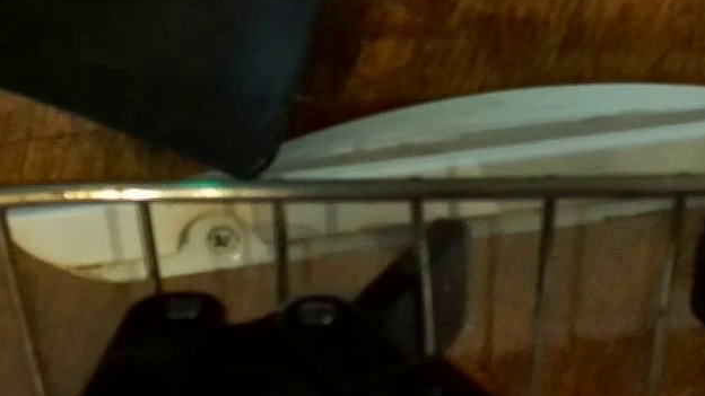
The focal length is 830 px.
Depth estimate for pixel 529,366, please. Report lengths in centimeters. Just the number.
20.9
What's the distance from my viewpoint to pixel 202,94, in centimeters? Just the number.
15.8
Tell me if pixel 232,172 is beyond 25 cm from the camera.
No.
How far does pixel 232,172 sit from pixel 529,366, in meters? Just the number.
0.095
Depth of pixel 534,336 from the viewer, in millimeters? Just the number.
202
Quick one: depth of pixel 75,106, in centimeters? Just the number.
16.1
